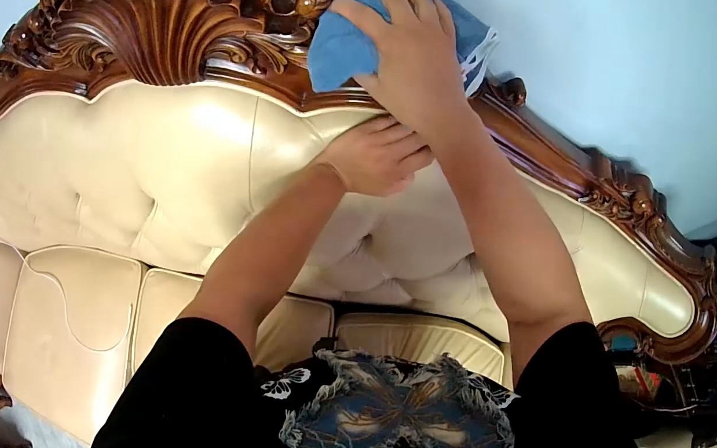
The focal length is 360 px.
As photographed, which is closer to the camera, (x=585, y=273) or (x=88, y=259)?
(x=585, y=273)

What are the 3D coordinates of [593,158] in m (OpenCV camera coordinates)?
(0.445, -0.114, 0.552)

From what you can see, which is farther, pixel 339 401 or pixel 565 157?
pixel 565 157

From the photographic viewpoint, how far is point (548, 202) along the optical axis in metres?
0.574

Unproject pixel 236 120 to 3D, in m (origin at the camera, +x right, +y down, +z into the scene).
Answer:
(-0.160, -0.138, 0.439)

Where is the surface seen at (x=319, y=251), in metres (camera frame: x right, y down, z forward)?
(-0.065, 0.046, 0.595)

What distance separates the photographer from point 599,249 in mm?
606

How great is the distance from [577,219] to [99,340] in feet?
4.091

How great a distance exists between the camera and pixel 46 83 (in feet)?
1.318

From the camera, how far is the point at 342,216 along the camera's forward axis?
0.509 metres

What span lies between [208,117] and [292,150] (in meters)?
0.125

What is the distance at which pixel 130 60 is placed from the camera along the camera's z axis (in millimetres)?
342

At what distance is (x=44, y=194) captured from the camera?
55.8cm

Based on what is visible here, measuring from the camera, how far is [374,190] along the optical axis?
461 mm

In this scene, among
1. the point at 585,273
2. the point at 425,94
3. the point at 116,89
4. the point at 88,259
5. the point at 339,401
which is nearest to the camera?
the point at 339,401

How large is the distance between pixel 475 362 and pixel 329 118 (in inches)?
30.94

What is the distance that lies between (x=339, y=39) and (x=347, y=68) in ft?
0.096

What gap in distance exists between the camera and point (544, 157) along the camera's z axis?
0.518 meters

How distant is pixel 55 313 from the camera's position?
76.2 centimetres

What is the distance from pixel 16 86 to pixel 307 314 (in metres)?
0.869

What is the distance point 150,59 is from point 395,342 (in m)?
0.857

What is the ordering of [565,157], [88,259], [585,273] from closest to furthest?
[565,157] < [585,273] < [88,259]

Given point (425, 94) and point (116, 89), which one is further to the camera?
point (116, 89)
